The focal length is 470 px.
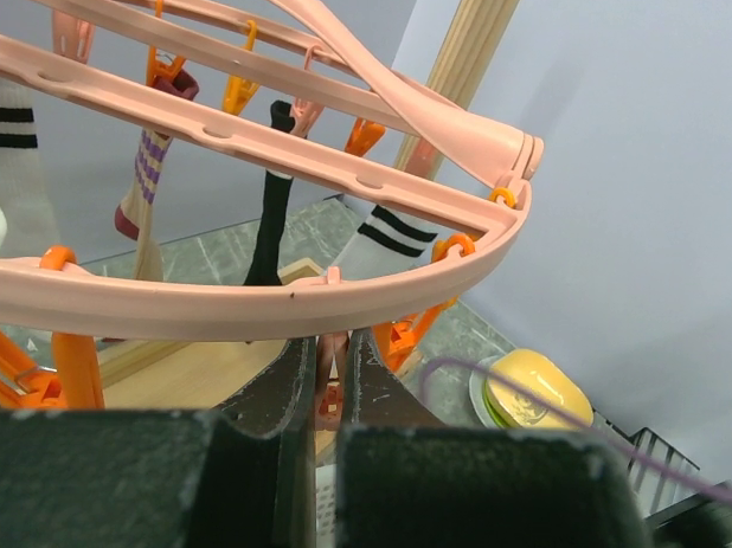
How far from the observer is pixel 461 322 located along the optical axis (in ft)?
2.666

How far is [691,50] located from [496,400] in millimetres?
501

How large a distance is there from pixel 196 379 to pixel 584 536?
581mm

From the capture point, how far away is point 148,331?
10.2 centimetres

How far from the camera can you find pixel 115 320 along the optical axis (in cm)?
9.9

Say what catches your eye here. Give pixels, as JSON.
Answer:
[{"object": "pink clip", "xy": [326, 387]}]

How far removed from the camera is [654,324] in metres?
0.701

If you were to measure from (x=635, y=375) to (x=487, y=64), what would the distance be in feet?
1.873

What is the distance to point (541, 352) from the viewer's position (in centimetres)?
83.7

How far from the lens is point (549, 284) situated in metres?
0.787

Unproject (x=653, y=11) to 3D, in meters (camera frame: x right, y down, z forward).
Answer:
(0.357, -0.327, 0.579)

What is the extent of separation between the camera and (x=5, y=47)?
174mm

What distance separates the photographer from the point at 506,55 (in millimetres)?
708

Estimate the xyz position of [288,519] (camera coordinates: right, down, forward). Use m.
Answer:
(-0.010, 0.032, 0.060)

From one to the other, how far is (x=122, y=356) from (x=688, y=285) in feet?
2.440

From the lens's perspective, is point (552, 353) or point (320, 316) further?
point (552, 353)

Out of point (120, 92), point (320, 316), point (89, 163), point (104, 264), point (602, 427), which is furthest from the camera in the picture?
point (602, 427)

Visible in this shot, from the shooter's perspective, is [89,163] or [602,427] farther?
[602,427]
